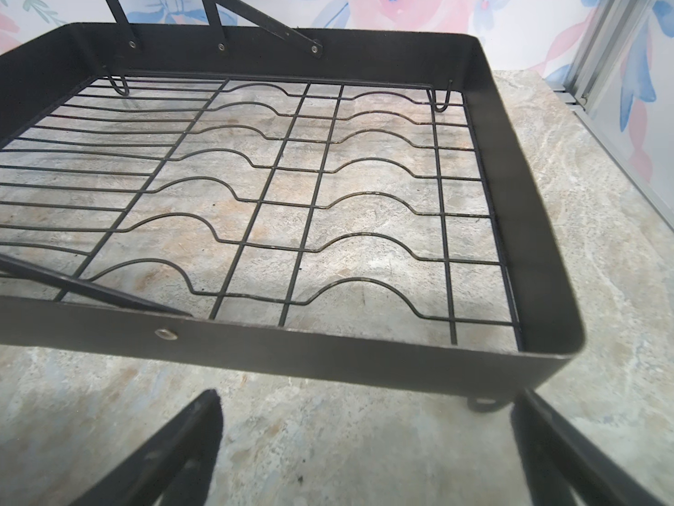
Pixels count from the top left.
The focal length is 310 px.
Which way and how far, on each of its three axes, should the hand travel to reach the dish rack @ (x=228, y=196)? 10.4 cm to the left, 0.5 cm up, 16.2 cm forward
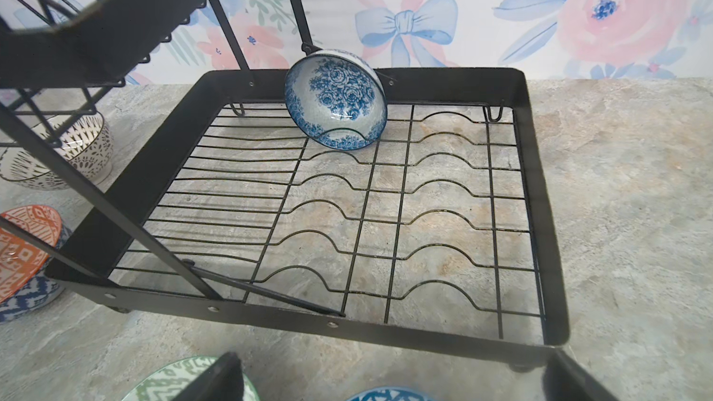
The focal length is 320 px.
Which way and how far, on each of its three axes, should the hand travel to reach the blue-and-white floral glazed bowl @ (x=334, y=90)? 6.9 cm to the left, 1.2 cm up, 34.4 cm forward
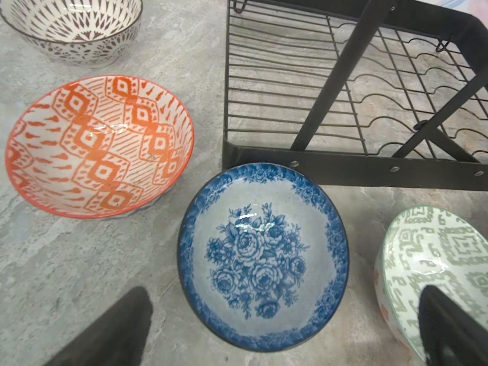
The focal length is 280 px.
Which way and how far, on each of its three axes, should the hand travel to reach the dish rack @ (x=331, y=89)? 3.1 cm to the right, 3.8 cm up, 10.6 cm forward
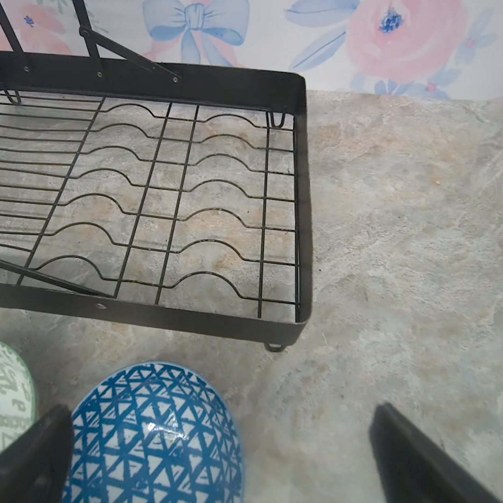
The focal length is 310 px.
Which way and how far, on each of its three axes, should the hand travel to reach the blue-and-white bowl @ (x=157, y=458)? 3.5 cm to the left, 9.4 cm down, 4.6 cm forward
